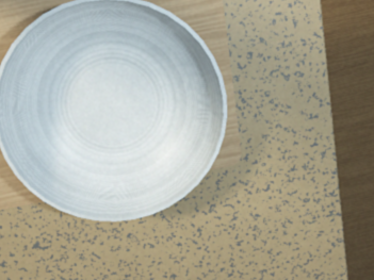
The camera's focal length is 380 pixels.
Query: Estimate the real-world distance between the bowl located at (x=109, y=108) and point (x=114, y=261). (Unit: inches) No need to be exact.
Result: Around 7 inches.
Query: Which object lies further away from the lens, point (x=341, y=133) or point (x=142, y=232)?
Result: Point (x=341, y=133).
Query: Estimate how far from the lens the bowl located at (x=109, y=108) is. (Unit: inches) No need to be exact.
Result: Around 14 inches.
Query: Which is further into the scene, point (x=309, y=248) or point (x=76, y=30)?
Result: Point (x=309, y=248).
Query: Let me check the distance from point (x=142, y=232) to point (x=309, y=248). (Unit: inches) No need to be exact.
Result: Around 8 inches.
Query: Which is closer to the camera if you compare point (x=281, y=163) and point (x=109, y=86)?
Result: Point (x=109, y=86).
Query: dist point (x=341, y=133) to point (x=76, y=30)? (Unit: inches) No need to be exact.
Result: Around 48 inches.
